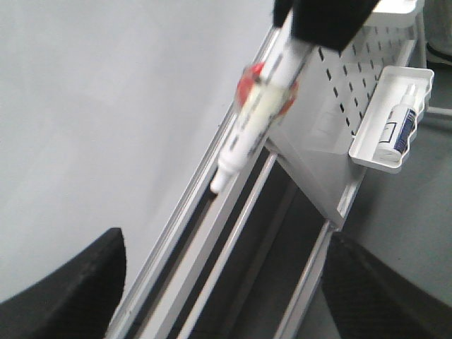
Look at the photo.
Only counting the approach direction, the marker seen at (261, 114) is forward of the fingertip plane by 4.6 cm.
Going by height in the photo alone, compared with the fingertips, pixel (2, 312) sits lower.
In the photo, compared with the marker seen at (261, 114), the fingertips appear lower.
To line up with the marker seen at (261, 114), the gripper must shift right.
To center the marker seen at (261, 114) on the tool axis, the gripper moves 1.6 cm to the right and 3.7 cm up.
